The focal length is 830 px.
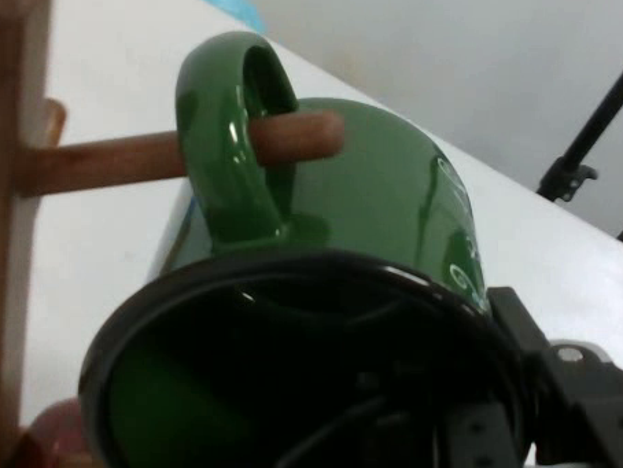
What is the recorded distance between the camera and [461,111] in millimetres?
1081

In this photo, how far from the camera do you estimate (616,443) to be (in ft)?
0.37

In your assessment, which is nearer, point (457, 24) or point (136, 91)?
point (136, 91)

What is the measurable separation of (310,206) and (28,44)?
0.05 metres

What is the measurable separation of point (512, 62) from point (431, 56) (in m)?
0.10

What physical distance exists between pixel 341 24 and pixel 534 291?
0.59 metres

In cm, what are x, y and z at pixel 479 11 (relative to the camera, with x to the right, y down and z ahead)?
(19.9, -26.3, 98.0)

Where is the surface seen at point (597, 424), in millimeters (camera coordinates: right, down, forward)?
(41, 27, 118)

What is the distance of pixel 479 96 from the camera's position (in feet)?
3.47

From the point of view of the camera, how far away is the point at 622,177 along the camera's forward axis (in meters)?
1.06

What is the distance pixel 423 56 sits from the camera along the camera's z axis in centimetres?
104.5

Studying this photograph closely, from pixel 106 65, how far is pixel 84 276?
179 mm

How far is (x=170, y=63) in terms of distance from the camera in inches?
23.32

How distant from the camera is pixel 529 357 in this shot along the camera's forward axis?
15.6cm

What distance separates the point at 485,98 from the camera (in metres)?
1.06

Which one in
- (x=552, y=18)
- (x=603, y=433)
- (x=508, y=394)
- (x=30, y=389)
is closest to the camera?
(x=603, y=433)

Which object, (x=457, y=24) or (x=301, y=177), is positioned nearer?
(x=301, y=177)

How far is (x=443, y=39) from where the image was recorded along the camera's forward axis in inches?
40.14

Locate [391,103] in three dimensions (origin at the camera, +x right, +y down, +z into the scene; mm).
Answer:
(107, -175, 1107)

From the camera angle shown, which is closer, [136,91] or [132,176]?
[132,176]

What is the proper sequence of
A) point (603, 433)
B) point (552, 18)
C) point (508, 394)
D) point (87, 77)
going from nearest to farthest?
1. point (603, 433)
2. point (508, 394)
3. point (87, 77)
4. point (552, 18)

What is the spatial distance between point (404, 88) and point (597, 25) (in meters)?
0.25
